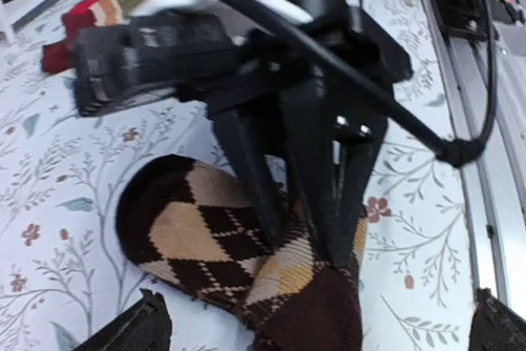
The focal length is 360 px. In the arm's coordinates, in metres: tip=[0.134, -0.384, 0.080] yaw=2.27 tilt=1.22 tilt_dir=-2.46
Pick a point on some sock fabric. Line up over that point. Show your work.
Sock fabric: pixel (188, 225)
Going straight down, the gripper lands at: (315, 340)
Offset right in the image ≈ -0.065 m
Offset up in the image ≈ 0.061 m
Image right, in the arm's axes = (cos(yaw), sin(yaw)) = (cos(2.27), sin(2.27)) = (-0.644, 0.765)
Image up, in the arm's axes = (-sin(yaw), cos(yaw)) = (-0.765, -0.644)
Move = offset right * image right + offset up * image up = -0.065 * (-0.644, 0.765) + 0.061 * (-0.765, -0.644) = (-0.005, -0.089) m
New position = tip + move = (0.134, -0.384) + (-0.005, -0.089) = (0.129, -0.473) m
Distance to move = sqrt((-0.005)^2 + (-0.089)^2) = 0.089 m
Lined up before the move (within 0.02 m)? 0.089 >= 0.02, so no
